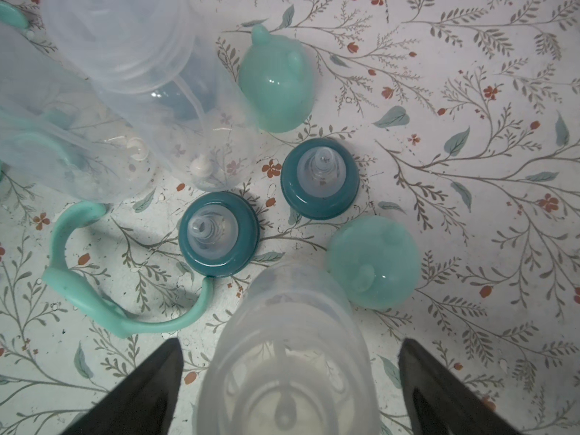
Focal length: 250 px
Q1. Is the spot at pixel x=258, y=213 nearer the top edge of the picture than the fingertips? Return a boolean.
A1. True.

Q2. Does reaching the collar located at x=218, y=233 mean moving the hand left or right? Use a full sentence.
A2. In the photo, the collar located at x=218, y=233 is found to the left of the gripper.

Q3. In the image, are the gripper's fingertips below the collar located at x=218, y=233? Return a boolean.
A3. True.

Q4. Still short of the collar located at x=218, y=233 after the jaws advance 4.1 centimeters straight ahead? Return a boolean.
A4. true

